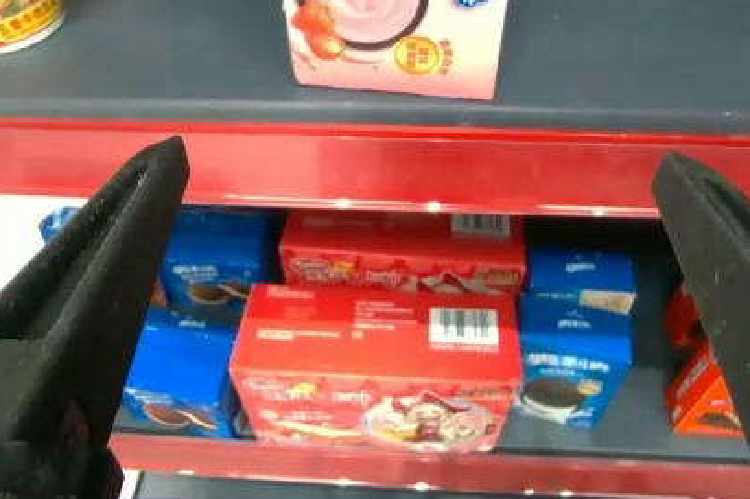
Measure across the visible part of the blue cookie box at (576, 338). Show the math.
True size ≈ 9.0 cm
Edges: (522, 335), (630, 341)
Size in the image = √((630 − 522)² + (341 − 335)²) = 108 px
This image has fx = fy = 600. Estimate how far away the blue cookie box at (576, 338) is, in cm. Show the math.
Depth = focal length × true size / size in the image = 600 × 9.0 / 108 = 50.0 cm
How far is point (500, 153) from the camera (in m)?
0.249
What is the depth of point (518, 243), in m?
0.512
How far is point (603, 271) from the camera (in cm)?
52.3
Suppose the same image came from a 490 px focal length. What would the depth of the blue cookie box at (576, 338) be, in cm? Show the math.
Depth = focal length × true size / size in the image = 490 × 9.0 / 108 = 40.8 cm
